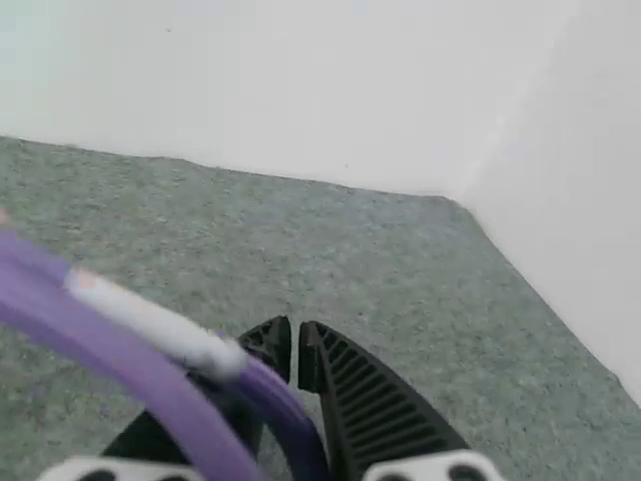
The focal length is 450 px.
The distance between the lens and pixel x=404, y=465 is 8 cm.
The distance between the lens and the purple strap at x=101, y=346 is 7 cm.
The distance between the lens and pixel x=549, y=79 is 54 cm.
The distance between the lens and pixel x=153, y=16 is 38 cm.
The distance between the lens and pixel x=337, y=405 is 9 cm.
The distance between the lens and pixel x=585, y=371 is 45 cm.
